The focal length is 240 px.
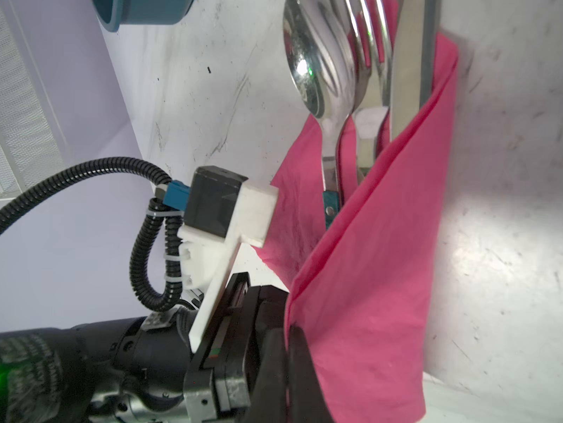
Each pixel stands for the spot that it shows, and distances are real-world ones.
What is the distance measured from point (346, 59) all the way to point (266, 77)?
0.260 feet

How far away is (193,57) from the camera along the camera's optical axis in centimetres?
24.2

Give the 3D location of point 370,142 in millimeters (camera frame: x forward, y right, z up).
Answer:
(124, 47, 34)

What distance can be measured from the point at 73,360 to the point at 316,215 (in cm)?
15.5

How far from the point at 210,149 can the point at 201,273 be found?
0.570 ft

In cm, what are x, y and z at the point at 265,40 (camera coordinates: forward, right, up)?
(16.3, -1.1, 11.2)

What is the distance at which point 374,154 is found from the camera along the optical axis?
0.406 feet

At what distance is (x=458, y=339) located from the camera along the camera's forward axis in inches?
5.07

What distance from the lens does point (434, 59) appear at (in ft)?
0.31

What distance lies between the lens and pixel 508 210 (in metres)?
0.10

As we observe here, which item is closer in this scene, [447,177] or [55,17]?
[447,177]

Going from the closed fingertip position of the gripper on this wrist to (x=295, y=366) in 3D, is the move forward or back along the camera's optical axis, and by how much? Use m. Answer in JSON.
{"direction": "back", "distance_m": 0.023}

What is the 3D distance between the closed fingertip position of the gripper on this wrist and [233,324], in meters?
0.05

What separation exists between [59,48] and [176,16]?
0.42 m

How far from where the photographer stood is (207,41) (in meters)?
0.21

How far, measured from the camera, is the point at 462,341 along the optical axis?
128 mm

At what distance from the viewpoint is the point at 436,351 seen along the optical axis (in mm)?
141

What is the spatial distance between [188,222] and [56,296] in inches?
24.18

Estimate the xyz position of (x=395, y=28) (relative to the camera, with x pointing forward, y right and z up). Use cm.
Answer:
(10.2, 5.0, 7.6)

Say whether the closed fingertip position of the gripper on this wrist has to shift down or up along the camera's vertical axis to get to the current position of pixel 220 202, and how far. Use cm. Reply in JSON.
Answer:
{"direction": "up", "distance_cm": 5.2}

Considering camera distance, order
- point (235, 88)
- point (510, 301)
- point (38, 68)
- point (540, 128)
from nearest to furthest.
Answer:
point (540, 128) → point (510, 301) → point (235, 88) → point (38, 68)

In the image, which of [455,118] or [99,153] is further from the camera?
[99,153]

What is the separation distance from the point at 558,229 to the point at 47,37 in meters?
0.71

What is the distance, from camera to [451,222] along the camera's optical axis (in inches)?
4.42

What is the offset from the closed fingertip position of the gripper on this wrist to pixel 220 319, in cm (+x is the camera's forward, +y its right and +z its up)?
(4.9, -3.7, -1.3)

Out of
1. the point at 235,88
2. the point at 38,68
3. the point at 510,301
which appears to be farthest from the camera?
the point at 38,68

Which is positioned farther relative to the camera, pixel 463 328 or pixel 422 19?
pixel 463 328
